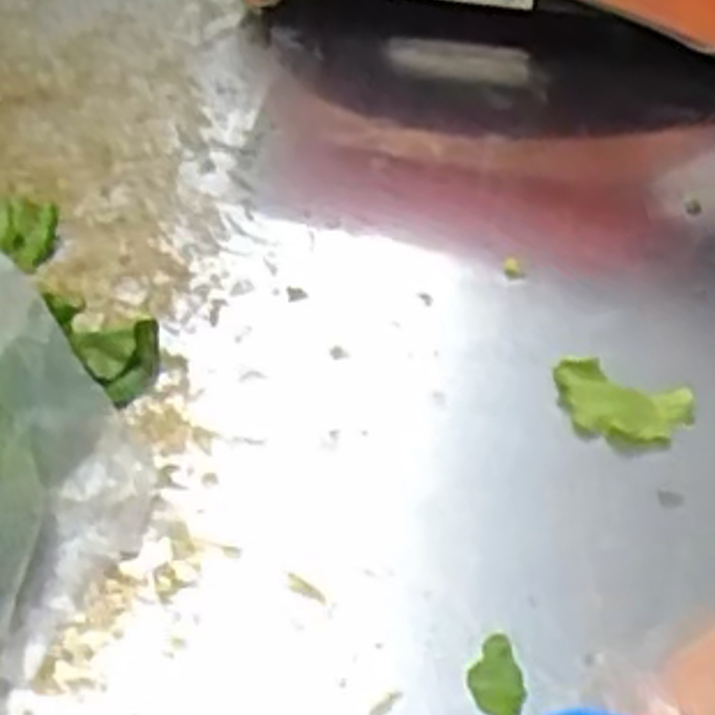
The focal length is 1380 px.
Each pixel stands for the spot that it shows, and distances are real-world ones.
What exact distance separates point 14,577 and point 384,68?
38.5 centimetres

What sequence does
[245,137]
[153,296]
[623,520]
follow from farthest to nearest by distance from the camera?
[245,137] > [153,296] > [623,520]

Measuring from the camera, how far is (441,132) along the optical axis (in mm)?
793

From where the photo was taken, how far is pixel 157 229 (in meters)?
0.683

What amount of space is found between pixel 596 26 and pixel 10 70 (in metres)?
0.326

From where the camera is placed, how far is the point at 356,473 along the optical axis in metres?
0.596

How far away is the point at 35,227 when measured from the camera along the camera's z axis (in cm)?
67.4

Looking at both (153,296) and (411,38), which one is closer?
(153,296)

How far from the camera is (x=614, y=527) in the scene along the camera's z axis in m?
0.583

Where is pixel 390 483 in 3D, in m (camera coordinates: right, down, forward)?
(0.014, 0.053, 0.594)

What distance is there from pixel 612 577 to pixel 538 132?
0.950ft

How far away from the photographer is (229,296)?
661 mm

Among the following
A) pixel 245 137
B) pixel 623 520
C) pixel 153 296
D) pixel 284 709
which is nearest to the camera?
pixel 284 709

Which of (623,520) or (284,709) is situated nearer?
(284,709)

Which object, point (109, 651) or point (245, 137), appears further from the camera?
point (245, 137)

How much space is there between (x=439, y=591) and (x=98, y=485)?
0.494 ft

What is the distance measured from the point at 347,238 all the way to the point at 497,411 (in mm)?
127

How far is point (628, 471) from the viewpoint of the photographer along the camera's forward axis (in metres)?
0.597

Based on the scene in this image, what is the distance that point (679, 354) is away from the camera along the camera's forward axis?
635mm

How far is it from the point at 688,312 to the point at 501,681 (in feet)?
0.698

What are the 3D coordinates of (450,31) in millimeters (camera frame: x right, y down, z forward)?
(53, -184, 778)

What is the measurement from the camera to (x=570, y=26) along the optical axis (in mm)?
756

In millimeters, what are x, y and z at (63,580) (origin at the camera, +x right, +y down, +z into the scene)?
(-119, 90, 559)
